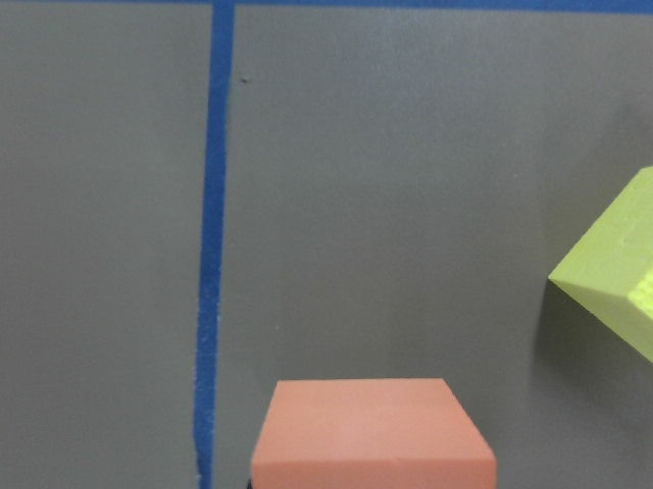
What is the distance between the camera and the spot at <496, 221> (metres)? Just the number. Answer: 0.20
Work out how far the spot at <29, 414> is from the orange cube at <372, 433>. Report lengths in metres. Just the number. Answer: 0.19
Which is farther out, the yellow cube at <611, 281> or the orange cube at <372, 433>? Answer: yellow cube
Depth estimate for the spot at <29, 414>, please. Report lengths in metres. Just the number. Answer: 0.22
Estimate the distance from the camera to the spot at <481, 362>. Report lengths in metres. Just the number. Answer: 0.21
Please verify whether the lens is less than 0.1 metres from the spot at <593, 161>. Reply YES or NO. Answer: NO
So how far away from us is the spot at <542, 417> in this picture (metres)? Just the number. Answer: 0.21
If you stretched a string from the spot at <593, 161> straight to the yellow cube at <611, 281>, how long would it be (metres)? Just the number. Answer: 0.07
